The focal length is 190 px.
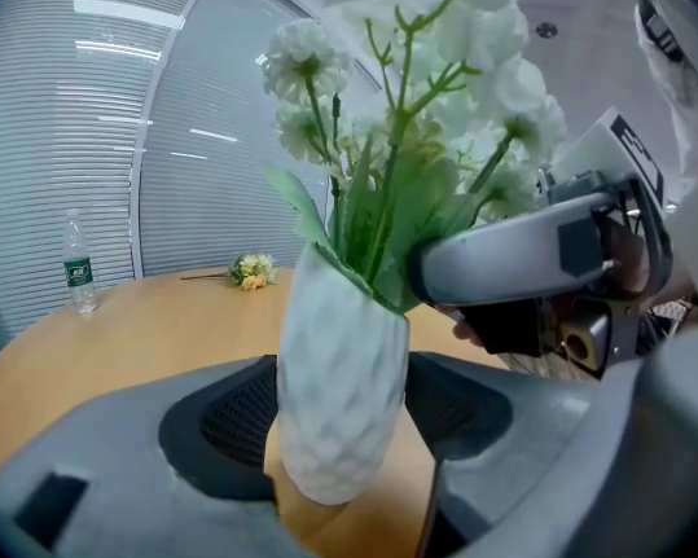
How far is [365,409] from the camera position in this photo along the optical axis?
7.2 cm

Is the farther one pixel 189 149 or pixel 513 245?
pixel 189 149

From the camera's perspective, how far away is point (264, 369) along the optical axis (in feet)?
0.239

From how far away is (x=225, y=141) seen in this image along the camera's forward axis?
25.90 inches

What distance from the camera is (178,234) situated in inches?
24.63

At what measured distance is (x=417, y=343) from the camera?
1.184 ft

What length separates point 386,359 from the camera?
0.074m

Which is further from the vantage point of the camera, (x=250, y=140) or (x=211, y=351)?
(x=250, y=140)

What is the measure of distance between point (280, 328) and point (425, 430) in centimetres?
34.3

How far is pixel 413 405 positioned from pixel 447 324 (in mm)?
420

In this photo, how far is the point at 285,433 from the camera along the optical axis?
7.9 centimetres

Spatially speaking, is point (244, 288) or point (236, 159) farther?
point (236, 159)

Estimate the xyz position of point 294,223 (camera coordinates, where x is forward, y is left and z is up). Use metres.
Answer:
(1.134, 0.333, 0.339)

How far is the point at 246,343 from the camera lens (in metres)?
0.306

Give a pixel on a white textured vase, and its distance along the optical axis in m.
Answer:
(342, 389), 0.070 m

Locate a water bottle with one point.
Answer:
(78, 277)

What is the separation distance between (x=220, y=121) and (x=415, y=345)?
1092 mm

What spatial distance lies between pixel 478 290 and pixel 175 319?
1.593 feet

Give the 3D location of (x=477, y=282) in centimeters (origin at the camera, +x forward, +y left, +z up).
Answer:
(7.2, -5.2, -0.2)
